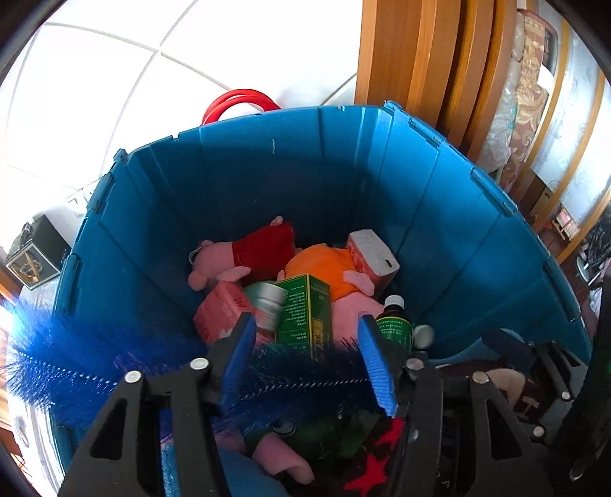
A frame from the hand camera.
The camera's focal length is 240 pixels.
1. Where along the depth axis is the spot at 318,325, counting from the camera?
Around 0.242 m.
2. Where along the depth axis is the spot at 110,226, counting from the camera?
Around 0.179 m.
3. Where along the depth axis is the spot at 227,296, counting from the camera?
Around 0.287 m.
